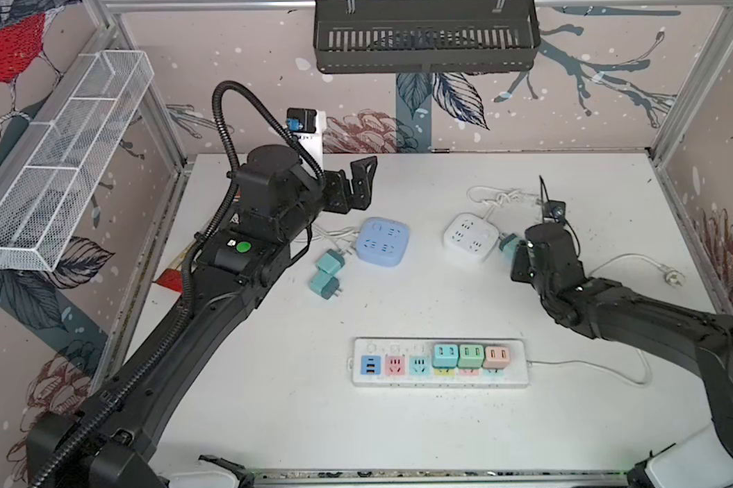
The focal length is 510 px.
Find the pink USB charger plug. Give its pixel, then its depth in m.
(497, 357), 0.833 m
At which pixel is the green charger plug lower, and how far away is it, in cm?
(470, 355), 83.4 cm
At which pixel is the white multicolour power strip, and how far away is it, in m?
(408, 362), 0.876 m
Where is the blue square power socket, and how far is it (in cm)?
(384, 241), 104.2 cm
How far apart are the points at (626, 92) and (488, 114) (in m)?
0.311
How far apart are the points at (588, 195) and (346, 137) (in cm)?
58.6
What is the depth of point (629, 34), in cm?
103.7
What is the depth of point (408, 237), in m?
1.076
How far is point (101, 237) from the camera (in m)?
0.986
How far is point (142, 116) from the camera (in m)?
1.136
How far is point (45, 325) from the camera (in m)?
0.824
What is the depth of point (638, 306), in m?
0.602
